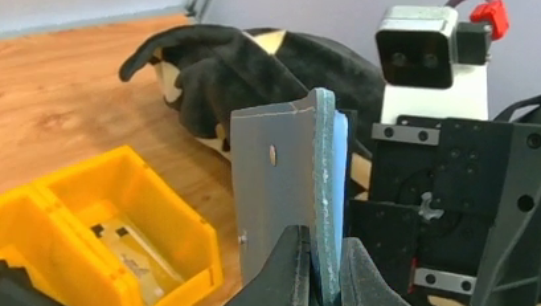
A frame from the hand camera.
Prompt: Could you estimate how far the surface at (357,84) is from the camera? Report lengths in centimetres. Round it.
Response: It's about 65 centimetres away.

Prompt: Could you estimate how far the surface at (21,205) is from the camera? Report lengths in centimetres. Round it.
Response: It's about 55 centimetres away.

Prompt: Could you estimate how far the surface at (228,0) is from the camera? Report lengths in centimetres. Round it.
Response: It's about 107 centimetres away.

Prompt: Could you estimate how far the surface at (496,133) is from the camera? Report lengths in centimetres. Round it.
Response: It's about 28 centimetres away.

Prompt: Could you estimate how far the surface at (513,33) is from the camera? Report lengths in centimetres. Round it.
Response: It's about 80 centimetres away.

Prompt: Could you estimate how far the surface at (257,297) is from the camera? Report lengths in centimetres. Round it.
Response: It's about 10 centimetres away.

